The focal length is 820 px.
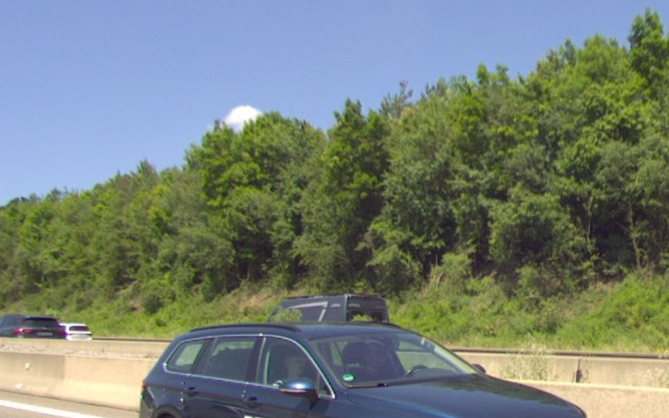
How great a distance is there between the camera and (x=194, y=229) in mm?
73469

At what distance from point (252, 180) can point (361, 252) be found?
659 inches

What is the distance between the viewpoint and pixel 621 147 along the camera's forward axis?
3959cm

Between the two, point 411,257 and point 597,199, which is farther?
point 411,257

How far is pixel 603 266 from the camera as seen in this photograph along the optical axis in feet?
138

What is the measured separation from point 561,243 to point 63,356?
28437 millimetres

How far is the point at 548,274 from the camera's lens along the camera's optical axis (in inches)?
1766

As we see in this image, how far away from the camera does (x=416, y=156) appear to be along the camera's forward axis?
182 ft

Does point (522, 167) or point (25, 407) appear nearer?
point (25, 407)

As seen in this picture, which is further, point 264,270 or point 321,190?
point 264,270

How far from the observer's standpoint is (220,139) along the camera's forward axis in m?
75.6

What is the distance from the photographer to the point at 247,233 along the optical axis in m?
68.9

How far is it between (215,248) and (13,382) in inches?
2054

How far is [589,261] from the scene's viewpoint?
45381 mm

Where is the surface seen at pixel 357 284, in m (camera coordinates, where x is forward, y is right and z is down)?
(58.19, 1.64, 5.07)

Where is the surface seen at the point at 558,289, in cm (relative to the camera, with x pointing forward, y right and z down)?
(4372, 1218, 421)

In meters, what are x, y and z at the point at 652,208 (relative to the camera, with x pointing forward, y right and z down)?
(38.05, 15.27, -0.20)

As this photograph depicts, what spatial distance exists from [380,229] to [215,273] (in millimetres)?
19332

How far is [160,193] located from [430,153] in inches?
1438

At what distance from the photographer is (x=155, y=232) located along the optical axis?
8000 centimetres

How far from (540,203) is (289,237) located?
84.4 feet

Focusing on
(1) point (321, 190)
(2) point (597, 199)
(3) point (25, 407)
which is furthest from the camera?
(1) point (321, 190)

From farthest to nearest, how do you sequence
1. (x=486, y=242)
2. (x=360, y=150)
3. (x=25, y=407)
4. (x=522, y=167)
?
(x=360, y=150) → (x=486, y=242) → (x=522, y=167) → (x=25, y=407)
